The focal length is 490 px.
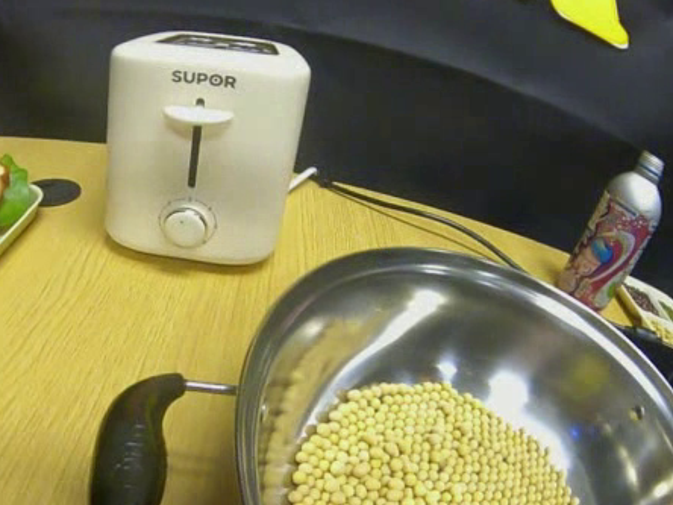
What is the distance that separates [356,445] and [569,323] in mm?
154

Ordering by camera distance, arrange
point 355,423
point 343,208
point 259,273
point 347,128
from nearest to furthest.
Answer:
point 355,423 → point 259,273 → point 343,208 → point 347,128

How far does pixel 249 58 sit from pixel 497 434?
0.270 metres

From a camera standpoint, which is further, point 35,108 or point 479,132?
point 479,132

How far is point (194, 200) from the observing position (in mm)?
275

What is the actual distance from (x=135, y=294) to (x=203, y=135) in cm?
11.2

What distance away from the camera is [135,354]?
221 millimetres

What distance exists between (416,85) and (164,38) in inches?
14.15

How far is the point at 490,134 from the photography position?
0.621 meters

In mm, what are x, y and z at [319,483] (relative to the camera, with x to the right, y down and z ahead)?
(-2, 108, 184)

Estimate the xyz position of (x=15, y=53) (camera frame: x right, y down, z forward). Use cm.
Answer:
(-34.9, -30.6, 45.8)

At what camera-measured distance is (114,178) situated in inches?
10.73

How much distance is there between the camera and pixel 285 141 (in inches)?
11.02

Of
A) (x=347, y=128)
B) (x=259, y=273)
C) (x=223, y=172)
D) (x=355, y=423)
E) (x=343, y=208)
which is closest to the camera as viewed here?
(x=355, y=423)

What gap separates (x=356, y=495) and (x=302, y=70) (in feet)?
0.834

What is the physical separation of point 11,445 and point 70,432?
0.089 feet

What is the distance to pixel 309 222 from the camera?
1.358ft

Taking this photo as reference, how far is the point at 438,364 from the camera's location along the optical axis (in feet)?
0.872

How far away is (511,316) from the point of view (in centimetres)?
27.2

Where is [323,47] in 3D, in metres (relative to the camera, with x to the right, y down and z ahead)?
(0.006, -0.279, 0.541)

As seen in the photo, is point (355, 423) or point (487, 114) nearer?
point (355, 423)

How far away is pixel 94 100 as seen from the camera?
511mm

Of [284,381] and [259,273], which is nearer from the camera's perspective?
[284,381]
